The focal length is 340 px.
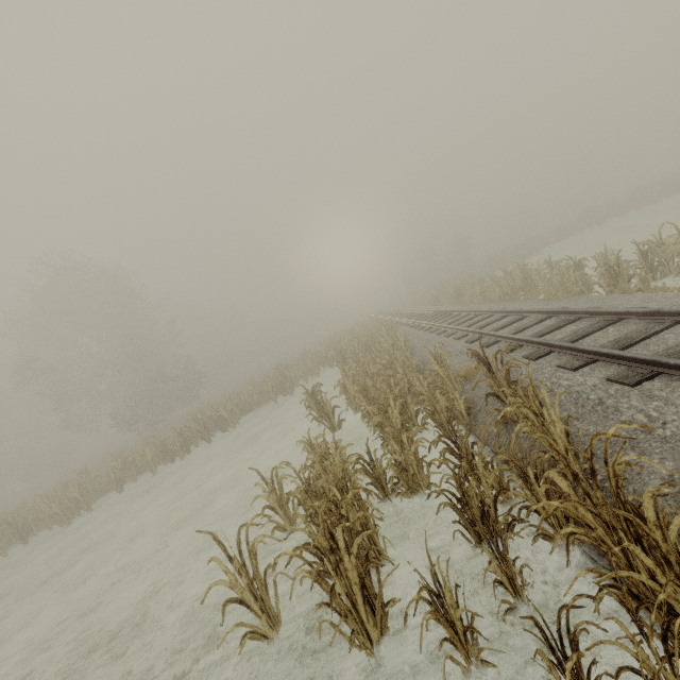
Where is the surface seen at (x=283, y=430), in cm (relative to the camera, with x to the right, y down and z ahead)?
(-253, 404, 1512)

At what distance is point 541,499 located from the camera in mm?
3873

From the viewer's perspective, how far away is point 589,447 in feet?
9.27

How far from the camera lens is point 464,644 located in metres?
3.15

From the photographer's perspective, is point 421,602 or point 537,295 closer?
point 421,602

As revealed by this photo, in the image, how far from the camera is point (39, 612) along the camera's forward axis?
29.4 ft

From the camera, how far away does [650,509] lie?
7.65 feet

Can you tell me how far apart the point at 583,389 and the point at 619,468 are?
3.10m

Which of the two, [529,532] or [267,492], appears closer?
[529,532]

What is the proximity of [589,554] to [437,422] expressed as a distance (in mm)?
3796

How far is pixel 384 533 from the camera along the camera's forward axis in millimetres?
5867

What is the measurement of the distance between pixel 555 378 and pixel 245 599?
598cm

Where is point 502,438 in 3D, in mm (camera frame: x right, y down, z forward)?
(2826, 1714, 5930)

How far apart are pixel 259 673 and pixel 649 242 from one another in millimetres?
14353

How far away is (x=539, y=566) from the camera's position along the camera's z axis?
160 inches

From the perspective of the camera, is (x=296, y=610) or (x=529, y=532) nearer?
(x=529, y=532)

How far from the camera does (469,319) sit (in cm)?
1442

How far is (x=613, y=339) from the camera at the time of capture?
630cm

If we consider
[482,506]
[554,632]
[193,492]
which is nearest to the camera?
[554,632]

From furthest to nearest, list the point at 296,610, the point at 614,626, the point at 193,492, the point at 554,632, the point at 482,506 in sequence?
1. the point at 193,492
2. the point at 296,610
3. the point at 482,506
4. the point at 554,632
5. the point at 614,626

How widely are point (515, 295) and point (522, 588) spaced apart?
13.9m
